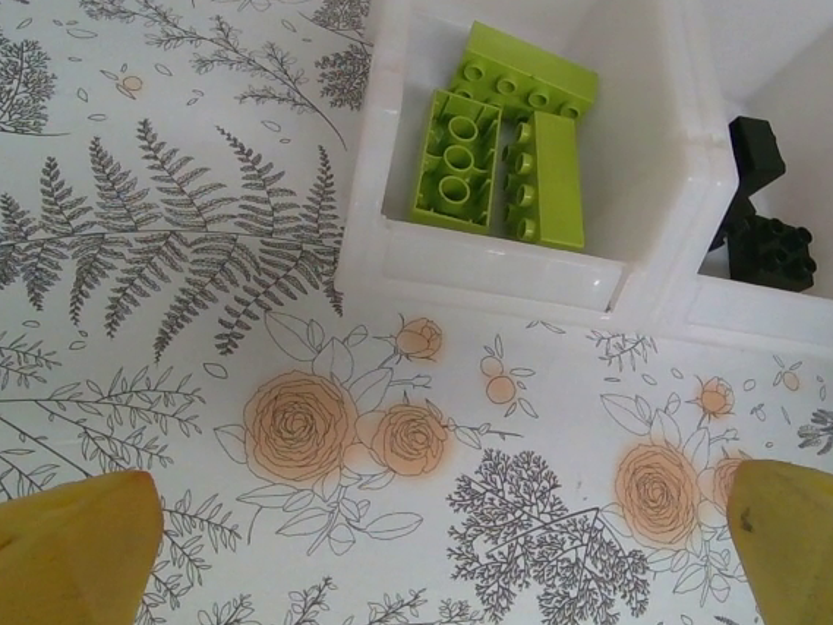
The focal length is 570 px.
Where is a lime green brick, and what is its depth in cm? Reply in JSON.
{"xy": [542, 183], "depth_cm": 23.4}
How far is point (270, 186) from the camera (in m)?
0.24
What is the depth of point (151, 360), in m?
0.20
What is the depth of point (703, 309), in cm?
22.5
